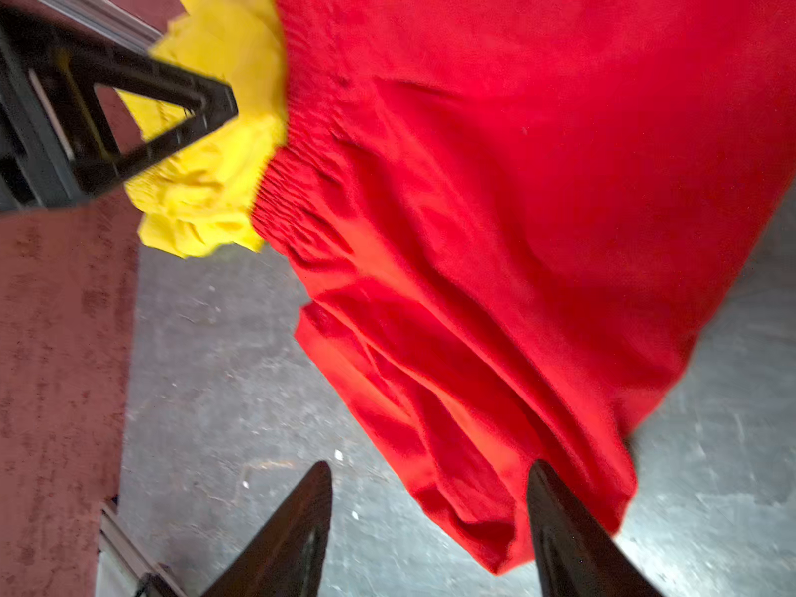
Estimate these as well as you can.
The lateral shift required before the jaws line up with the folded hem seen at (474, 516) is 2.8 centimeters to the right.
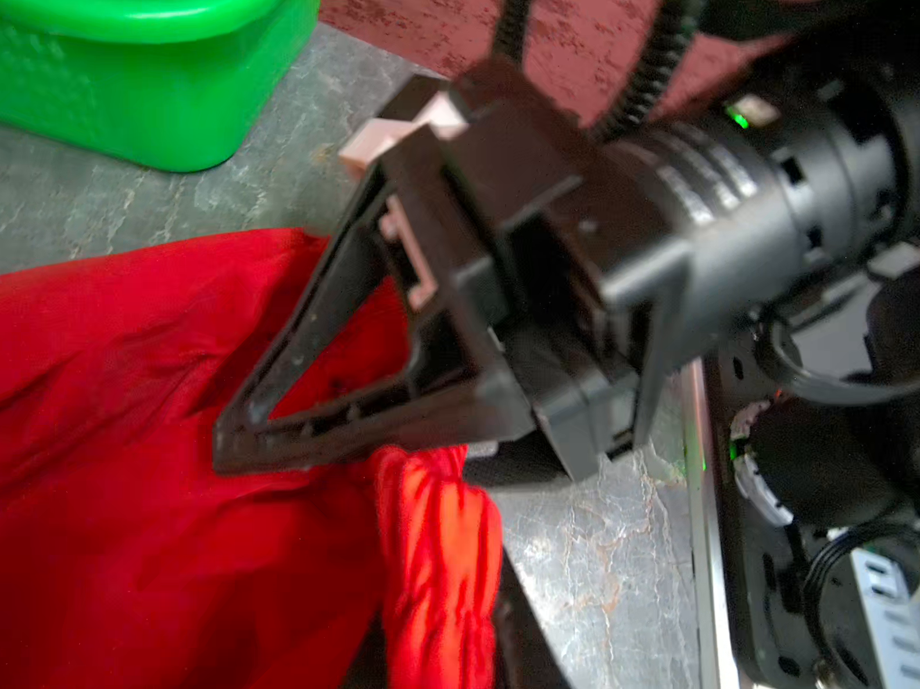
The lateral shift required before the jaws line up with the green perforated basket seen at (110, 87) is 14.6 centimeters to the left.
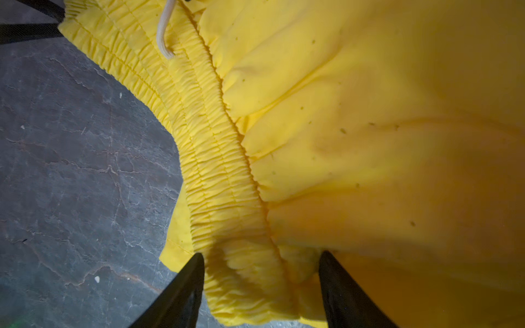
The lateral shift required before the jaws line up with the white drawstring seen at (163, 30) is 6.2 centimeters to the left.
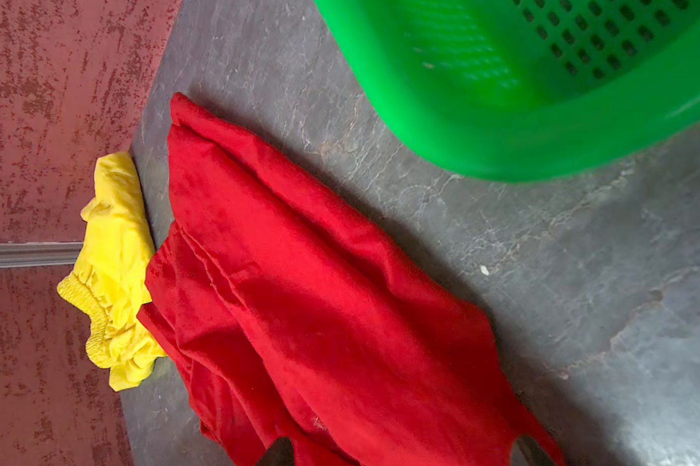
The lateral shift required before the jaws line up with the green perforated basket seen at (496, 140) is 2.8 centimeters to the right.
